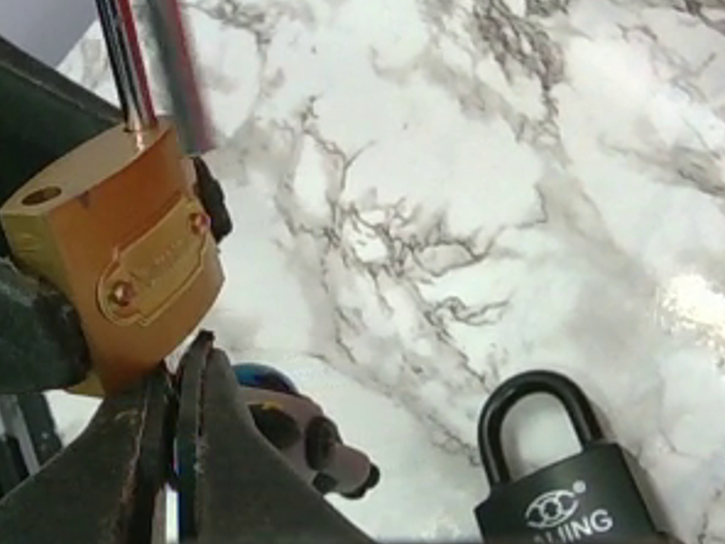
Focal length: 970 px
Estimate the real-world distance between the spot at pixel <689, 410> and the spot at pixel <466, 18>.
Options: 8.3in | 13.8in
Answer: 8.3in
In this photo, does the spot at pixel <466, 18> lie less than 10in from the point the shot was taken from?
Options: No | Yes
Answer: No
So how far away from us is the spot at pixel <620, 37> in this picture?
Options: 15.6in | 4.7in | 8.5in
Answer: 15.6in
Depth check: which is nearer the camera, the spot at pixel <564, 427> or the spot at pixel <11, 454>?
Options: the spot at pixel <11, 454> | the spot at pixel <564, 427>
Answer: the spot at pixel <564, 427>
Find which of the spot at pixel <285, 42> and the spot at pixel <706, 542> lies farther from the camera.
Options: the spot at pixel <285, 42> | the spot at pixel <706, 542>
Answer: the spot at pixel <285, 42>
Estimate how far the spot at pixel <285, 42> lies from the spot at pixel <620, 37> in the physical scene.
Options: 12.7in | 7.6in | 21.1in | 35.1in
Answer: 7.6in
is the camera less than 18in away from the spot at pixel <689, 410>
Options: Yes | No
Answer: Yes
